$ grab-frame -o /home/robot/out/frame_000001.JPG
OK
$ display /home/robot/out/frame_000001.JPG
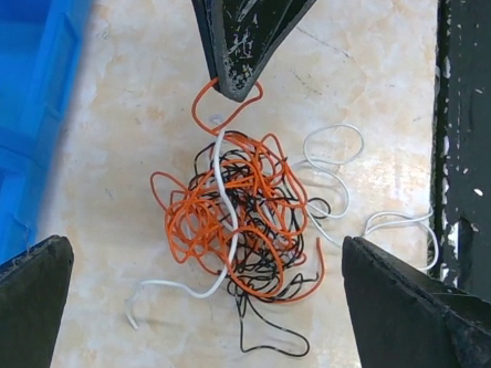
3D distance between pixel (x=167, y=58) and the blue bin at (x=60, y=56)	0.087 m.
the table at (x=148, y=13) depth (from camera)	0.400 m.
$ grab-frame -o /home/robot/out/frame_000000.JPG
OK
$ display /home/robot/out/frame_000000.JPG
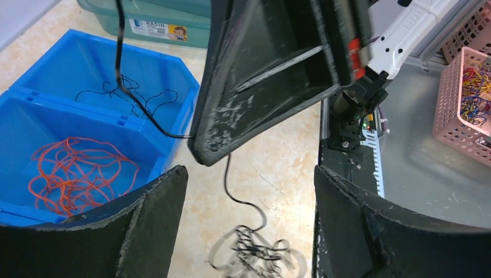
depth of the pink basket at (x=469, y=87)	0.605 m.
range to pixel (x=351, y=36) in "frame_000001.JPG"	0.387 m.
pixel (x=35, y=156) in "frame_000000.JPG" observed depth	0.414 m.
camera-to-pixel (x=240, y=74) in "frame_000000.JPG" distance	0.113 m.
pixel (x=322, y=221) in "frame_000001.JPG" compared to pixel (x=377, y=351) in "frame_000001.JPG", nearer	Pixel (x=377, y=351) in "frame_000001.JPG".
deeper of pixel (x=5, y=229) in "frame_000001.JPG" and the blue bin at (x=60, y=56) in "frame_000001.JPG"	The blue bin at (x=60, y=56) in "frame_000001.JPG".
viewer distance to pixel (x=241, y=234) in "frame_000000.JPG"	0.411 m.
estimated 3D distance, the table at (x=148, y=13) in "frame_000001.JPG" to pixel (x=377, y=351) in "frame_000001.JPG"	0.356 m.
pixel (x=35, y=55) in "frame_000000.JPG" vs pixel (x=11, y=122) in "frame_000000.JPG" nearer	Pixel (x=11, y=122) in "frame_000000.JPG".
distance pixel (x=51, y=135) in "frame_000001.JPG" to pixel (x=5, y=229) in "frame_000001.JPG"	0.076 m.
